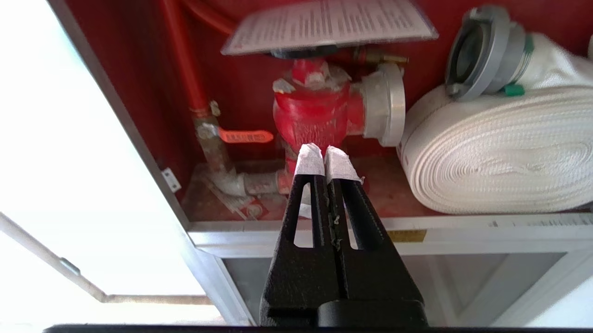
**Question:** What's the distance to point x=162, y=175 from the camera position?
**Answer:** 38.9 centimetres.

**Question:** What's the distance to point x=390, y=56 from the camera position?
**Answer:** 37.9 centimetres.

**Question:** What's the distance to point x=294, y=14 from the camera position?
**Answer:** 34.2 centimetres.

